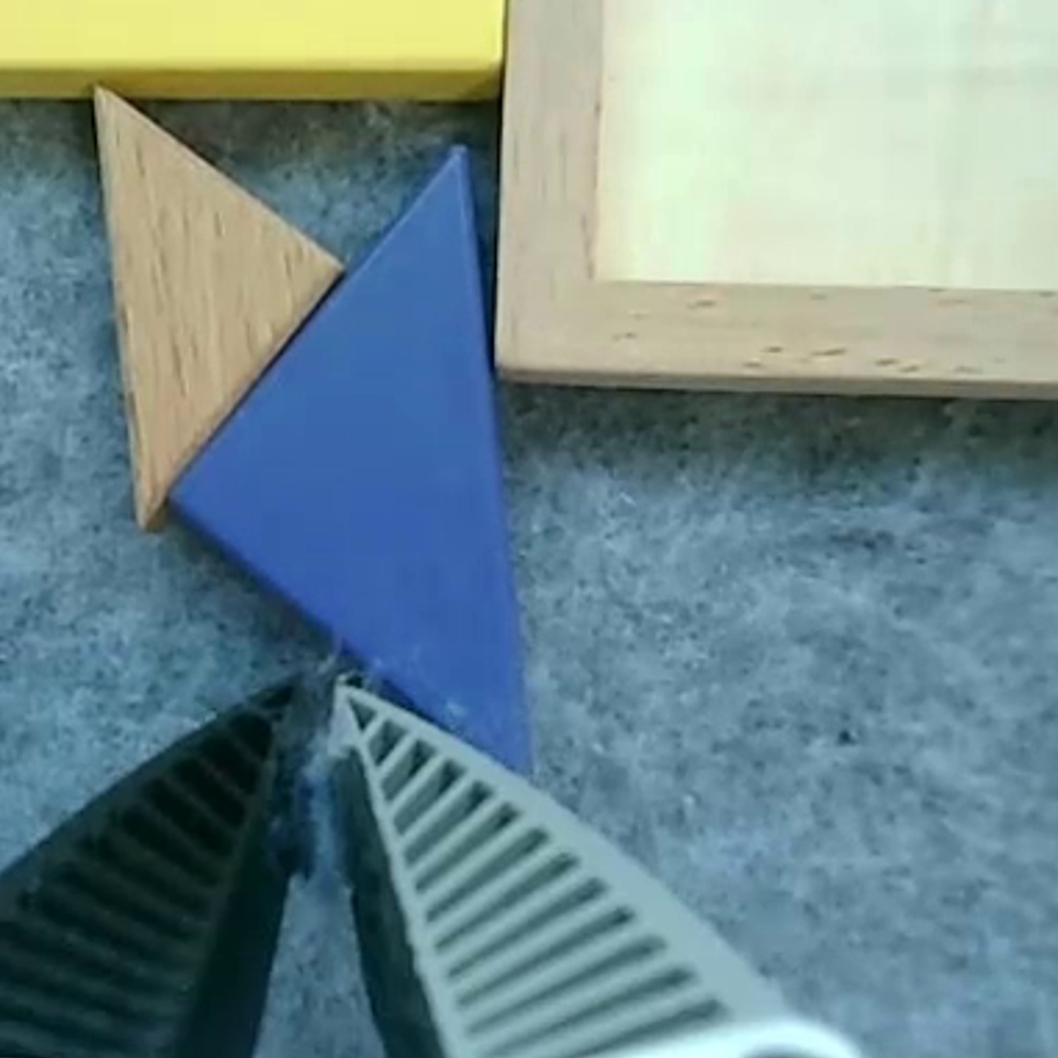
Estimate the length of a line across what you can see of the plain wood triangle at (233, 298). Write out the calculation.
True span ≈ 2.2 cm
Edges: (116, 310), (326, 289)
Span in the image = √((326 − 116)² + (310 − 289)²) = 211 px
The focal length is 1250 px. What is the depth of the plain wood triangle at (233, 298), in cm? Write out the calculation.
Distance = focal length × true span ÷ span in the image = 1250 × 2.2 ÷ 211 = 13.0 cm
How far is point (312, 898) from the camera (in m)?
0.131
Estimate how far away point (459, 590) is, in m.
0.125
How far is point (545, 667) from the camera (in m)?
0.132
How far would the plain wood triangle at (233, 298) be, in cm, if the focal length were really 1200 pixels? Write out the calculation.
Distance = focal length × true span ÷ span in the image = 1200 × 2.2 ÷ 211 = 12.5 cm
